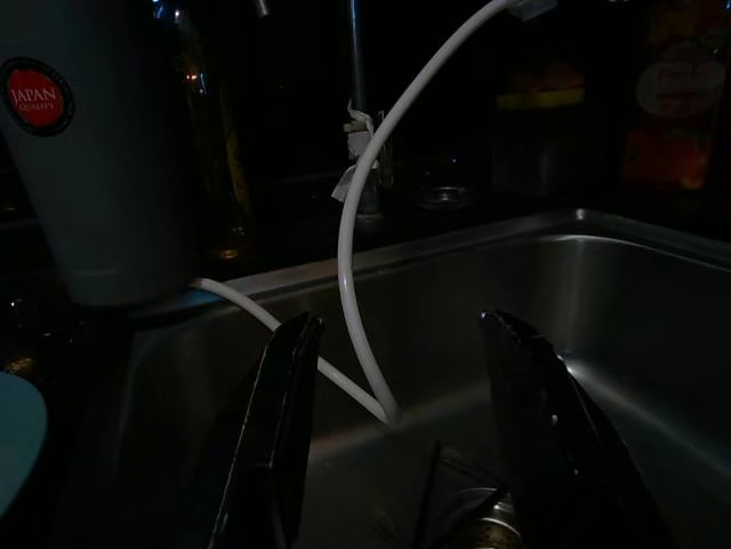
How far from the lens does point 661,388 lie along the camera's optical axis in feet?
1.578

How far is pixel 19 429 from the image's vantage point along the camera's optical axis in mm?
215

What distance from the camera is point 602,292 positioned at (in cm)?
51.3

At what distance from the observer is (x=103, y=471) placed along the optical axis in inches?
9.76

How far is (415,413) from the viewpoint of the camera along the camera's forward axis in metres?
0.510

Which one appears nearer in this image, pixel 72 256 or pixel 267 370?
pixel 267 370

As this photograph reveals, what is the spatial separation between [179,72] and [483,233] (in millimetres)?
329

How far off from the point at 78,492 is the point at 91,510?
0.011 meters

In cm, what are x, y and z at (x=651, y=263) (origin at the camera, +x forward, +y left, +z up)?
(46.6, -28.4, 1.2)

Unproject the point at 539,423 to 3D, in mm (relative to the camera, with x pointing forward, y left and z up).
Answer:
(76, -28, -24)

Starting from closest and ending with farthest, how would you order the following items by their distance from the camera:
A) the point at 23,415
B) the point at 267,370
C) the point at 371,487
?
the point at 267,370
the point at 23,415
the point at 371,487

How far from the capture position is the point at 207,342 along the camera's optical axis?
1.321 ft

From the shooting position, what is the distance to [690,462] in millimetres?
436

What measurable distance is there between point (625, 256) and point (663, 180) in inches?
4.43

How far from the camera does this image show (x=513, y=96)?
531 mm

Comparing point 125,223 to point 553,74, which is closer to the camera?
point 125,223

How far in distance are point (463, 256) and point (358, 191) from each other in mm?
178

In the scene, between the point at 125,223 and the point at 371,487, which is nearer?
the point at 125,223

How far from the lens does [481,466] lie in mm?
466

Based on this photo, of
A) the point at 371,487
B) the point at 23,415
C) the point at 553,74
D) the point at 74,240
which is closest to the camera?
the point at 23,415

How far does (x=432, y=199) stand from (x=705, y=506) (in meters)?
0.387

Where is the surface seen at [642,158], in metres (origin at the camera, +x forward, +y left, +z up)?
(0.526, -0.311, 0.133)

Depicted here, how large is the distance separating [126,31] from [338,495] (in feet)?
1.367
